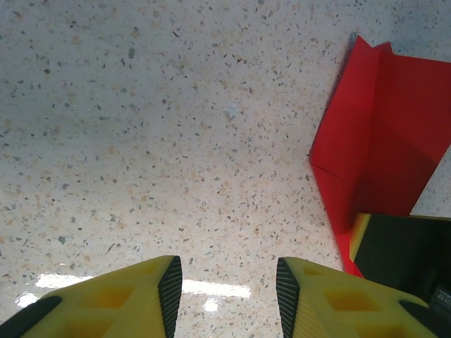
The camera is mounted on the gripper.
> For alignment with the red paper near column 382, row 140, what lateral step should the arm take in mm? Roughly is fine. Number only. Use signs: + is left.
-112
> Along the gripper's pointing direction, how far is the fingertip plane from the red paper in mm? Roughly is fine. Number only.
122
